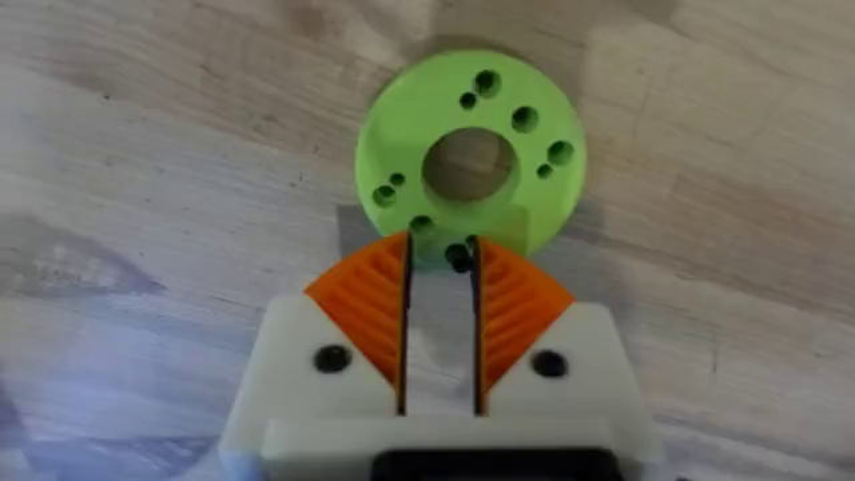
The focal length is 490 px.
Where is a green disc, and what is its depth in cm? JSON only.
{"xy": [473, 88], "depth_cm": 17.6}
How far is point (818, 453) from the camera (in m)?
0.284
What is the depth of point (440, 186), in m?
0.205
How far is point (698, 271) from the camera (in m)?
0.231
